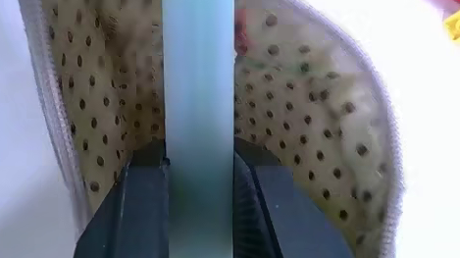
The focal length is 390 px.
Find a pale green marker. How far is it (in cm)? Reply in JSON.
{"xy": [200, 78], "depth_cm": 8.5}
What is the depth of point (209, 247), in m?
0.091
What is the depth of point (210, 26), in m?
0.084
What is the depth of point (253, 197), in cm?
7.2
